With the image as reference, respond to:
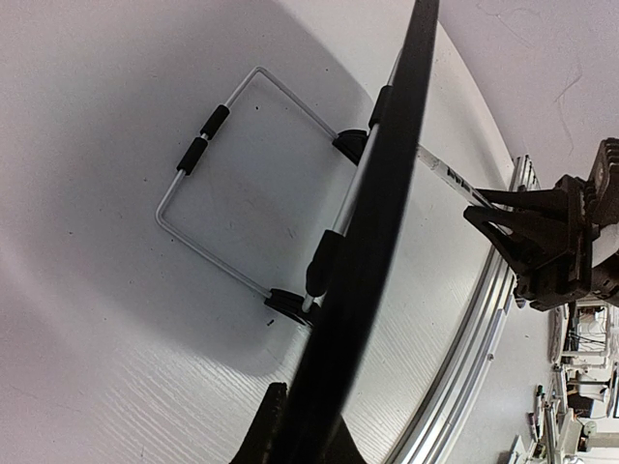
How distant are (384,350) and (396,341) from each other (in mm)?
19

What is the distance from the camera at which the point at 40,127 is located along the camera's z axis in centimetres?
15.7

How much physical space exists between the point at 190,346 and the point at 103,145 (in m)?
0.142

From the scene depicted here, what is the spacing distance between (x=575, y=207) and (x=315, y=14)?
320mm

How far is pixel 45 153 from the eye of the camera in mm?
158

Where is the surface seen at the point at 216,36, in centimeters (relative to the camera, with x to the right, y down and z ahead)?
(-7.2, -16.0, 24.0)

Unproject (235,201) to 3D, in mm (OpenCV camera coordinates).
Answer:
(-47, -17, 231)

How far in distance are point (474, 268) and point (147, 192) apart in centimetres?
41.9

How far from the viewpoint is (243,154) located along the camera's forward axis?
24.0 centimetres

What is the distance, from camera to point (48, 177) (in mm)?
159

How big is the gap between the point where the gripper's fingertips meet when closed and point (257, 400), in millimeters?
146

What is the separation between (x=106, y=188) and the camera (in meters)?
0.180

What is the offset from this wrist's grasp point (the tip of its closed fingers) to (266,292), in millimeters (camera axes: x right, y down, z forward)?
(-25, -4, 139)

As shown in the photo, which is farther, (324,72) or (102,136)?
(324,72)

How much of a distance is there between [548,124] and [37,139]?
797 mm

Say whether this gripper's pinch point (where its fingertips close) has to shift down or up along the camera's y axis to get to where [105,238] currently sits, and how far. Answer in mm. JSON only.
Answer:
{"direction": "up", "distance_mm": 44}

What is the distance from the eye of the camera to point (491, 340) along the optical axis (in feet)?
1.308

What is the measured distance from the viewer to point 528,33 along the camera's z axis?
44.8 centimetres

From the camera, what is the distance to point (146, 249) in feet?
0.623

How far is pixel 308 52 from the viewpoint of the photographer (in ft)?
0.974

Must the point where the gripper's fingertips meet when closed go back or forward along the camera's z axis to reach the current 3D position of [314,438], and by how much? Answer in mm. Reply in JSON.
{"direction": "back", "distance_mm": 40}

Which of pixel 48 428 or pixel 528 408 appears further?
pixel 528 408

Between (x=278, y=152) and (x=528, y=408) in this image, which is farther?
(x=528, y=408)

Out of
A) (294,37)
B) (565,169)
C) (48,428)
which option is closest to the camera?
(48,428)

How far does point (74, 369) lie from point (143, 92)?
0.187m

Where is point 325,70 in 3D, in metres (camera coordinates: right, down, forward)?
(0.024, -0.157, 0.306)

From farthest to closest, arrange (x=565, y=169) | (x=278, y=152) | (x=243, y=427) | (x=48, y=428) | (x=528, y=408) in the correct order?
(x=565, y=169) > (x=528, y=408) > (x=278, y=152) > (x=243, y=427) > (x=48, y=428)
